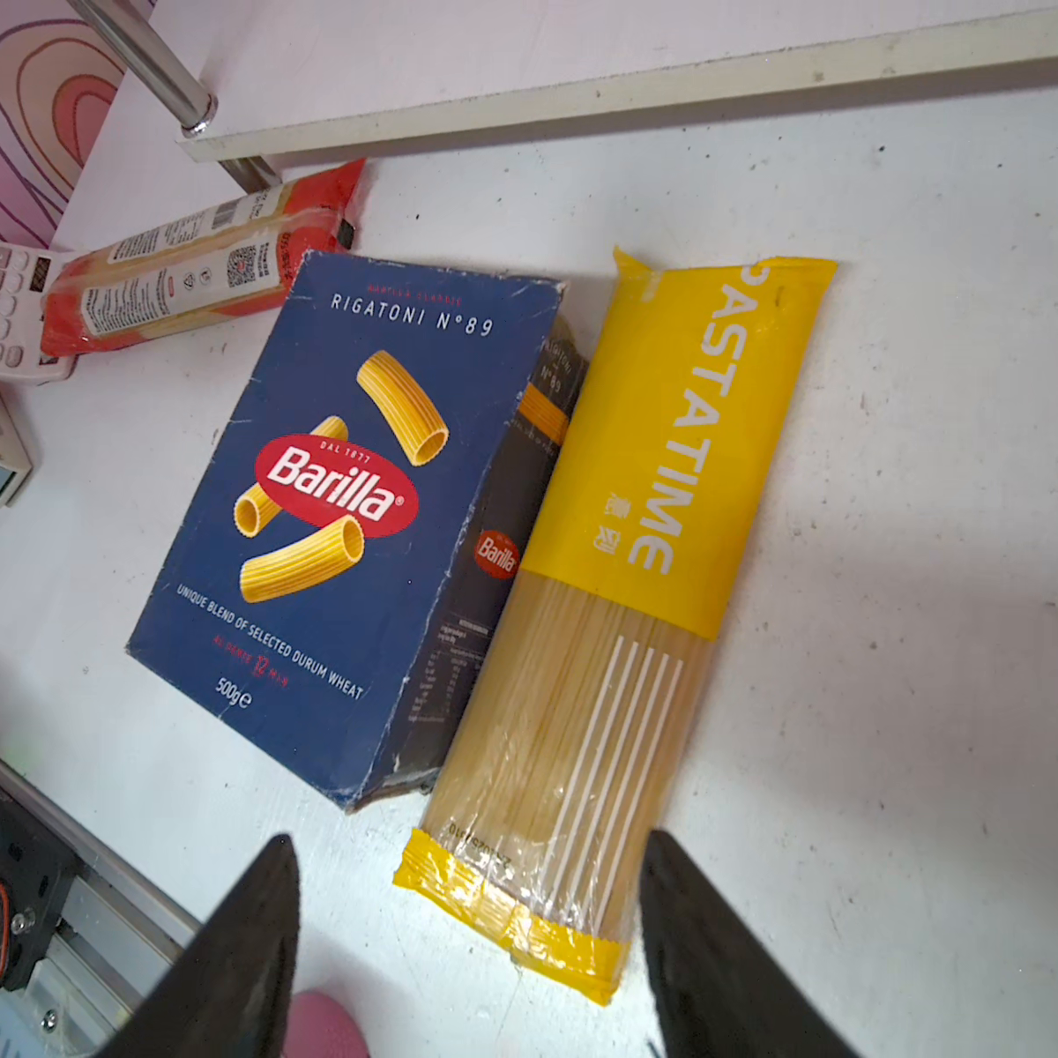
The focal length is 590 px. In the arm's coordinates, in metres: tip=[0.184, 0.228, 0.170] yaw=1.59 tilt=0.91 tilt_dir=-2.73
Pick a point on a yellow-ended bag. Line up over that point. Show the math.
Yellow-ended bag: at (636, 587)
Going straight down, the gripper lands at: (621, 806)
Gap right in the image ≈ 0.013 m
Gap up in the image ≈ 0.072 m
Image right, in the arm's axes = (cos(yaw), sin(yaw)) = (cos(1.59), sin(1.59)) = (-0.019, 1.000)
Image up, in the arm's axes = (-sin(yaw), cos(yaw)) = (-1.000, -0.019)
Move = gap right × image right + gap up × image up = 0.013 × (-0.019, 1.000) + 0.072 × (-1.000, -0.019) = (-0.072, 0.012) m
New position = tip + move = (0.184, 0.228) + (-0.072, 0.012) = (0.112, 0.240) m
Length of the move = √((-0.072)² + 0.012²) = 0.073 m
Lined up before moving (within 0.02 m)? 0.073 ≥ 0.02, so no
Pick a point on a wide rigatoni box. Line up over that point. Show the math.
Wide rigatoni box: at (343, 512)
Going straight down, the gripper lands at: (621, 806)
Gap right in the image ≈ -0.091 m
Gap up in the image ≈ 0.103 m
Image right, in the arm's axes = (cos(yaw), sin(yaw)) = (cos(1.59), sin(1.59)) = (-0.019, 1.000)
Image up, in the arm's axes = (-sin(yaw), cos(yaw)) = (-1.000, -0.019)
Move = gap right × image right + gap up × image up = -0.091 × (-0.019, 1.000) + 0.103 × (-1.000, -0.019) = (-0.101, -0.093) m
New position = tip + move = (0.184, 0.228) + (-0.101, -0.093) = (0.083, 0.135) m
Length of the move = √((-0.101)² + (-0.093)²) = 0.137 m
Lined up before moving (within 0.02 m)? 0.137 ≥ 0.02, so no
